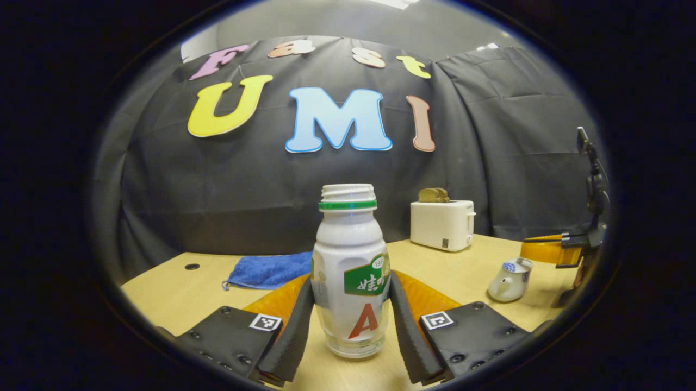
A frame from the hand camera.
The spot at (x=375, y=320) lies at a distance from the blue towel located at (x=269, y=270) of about 0.348 m.
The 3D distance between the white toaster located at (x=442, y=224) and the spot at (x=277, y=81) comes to 0.868 m.
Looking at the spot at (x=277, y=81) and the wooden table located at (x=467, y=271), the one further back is the spot at (x=277, y=81).
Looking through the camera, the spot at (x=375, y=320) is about 0.097 m away.
